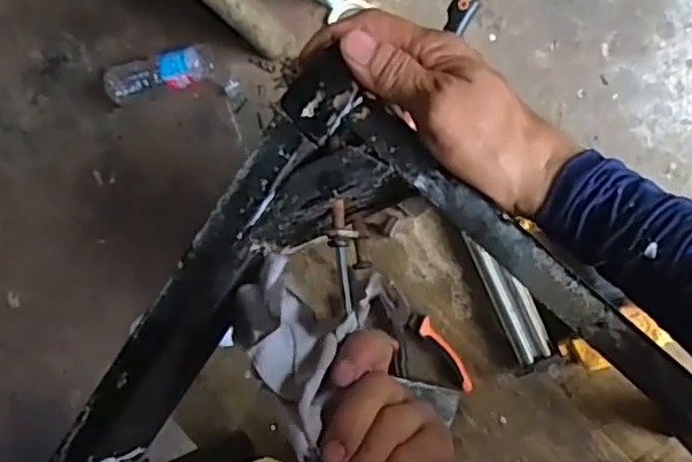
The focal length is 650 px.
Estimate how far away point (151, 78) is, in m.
1.322
